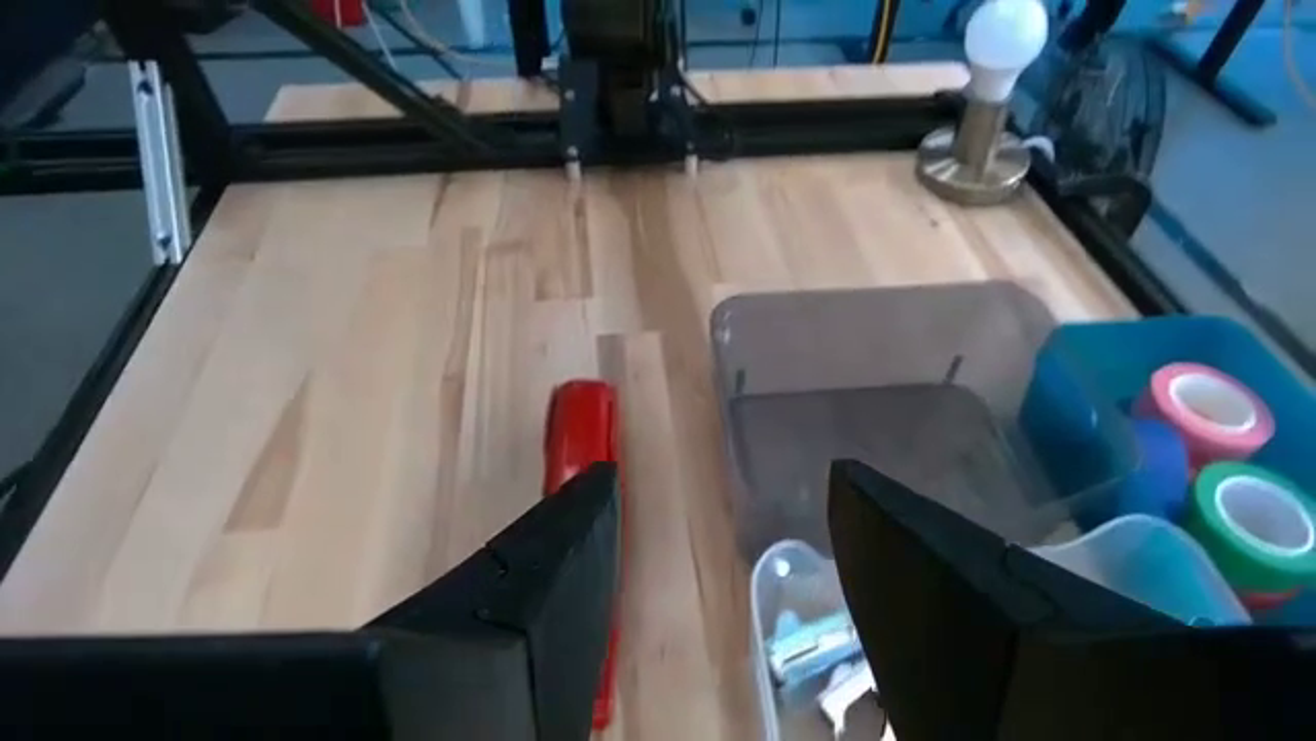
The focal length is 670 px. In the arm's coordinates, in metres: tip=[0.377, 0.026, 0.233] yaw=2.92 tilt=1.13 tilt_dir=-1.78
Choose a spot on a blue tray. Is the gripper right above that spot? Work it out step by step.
Blue tray: pixel (1103, 412)
Where the gripper would land: below the image
Error right in the image ≈ 0.209 m
Error up in the image ≈ 0.161 m
Image right, in the arm's axes = (cos(yaw), sin(yaw)) = (cos(2.92), sin(2.92)) = (-0.976, 0.220)
Image up, in the arm's axes = (-sin(yaw), cos(yaw)) = (-0.220, -0.976)
Move = error right × image right + error up × image up = 0.209 × (-0.976, 0.220) + 0.161 × (-0.220, -0.976) = (-0.239, -0.111) m
New position = tip + move = (0.377, 0.026) + (-0.239, -0.111) = (0.138, -0.085) m
Distance to move = √((-0.239)² + (-0.111)²) = 0.264 m
Lined up (within 0.02 m)? 0.264 ≥ 0.02, so no
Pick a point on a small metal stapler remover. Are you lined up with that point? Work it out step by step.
Small metal stapler remover: pixel (807, 639)
Where the gripper would land: below the image
Error right in the image ≈ 0.048 m
Error up in the image ≈ 0.063 m
Image right, in the arm's axes = (cos(yaw), sin(yaw)) = (cos(2.92), sin(2.92)) = (-0.976, 0.220)
Image up, in the arm's axes = (-sin(yaw), cos(yaw)) = (-0.220, -0.976)
Move = error right × image right + error up × image up = 0.048 × (-0.976, 0.220) + 0.063 × (-0.220, -0.976) = (-0.061, -0.051) m
New position = tip + move = (0.377, 0.026) + (-0.061, -0.051) = (0.316, -0.025) m
Distance to move = √((-0.061)² + (-0.051)²) = 0.080 m
Lined up (within 0.02 m)? 0.080 ≥ 0.02, so no
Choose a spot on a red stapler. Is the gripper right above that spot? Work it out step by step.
Red stapler: pixel (580, 441)
Where the gripper would land: below the image
Error right in the image ≈ -0.062 m
Error up in the image ≈ 0.154 m
Image right, in the arm's axes = (cos(yaw), sin(yaw)) = (cos(2.92), sin(2.92)) = (-0.976, 0.220)
Image up, in the arm's axes = (-sin(yaw), cos(yaw)) = (-0.220, -0.976)
Move = error right × image right + error up × image up = -0.062 × (-0.976, 0.220) + 0.154 × (-0.220, -0.976) = (0.027, -0.164) m
New position = tip + move = (0.377, 0.026) + (0.027, -0.164) = (0.404, -0.138) m
Distance to move = √(0.027² + (-0.164)²) = 0.166 m
Lined up (within 0.02 m)? 0.166 ≥ 0.02, so no
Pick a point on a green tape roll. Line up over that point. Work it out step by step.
Green tape roll: pixel (1253, 515)
Where the gripper would land: below the image
Error right in the image ≈ 0.279 m
Error up in the image ≈ 0.118 m
Image right, in the arm's axes = (cos(yaw), sin(yaw)) = (cos(2.92), sin(2.92)) = (-0.976, 0.220)
Image up, in the arm's axes = (-sin(yaw), cos(yaw)) = (-0.220, -0.976)
Move = error right × image right + error up × image up = 0.279 × (-0.976, 0.220) + 0.118 × (-0.220, -0.976) = (-0.298, -0.054) m
New position = tip + move = (0.377, 0.026) + (-0.298, -0.054) = (0.079, -0.028) m
Distance to move = √((-0.298)² + (-0.054)²) = 0.303 m
Already lined up (within 0.02 m)? 0.303 ≥ 0.02, so no
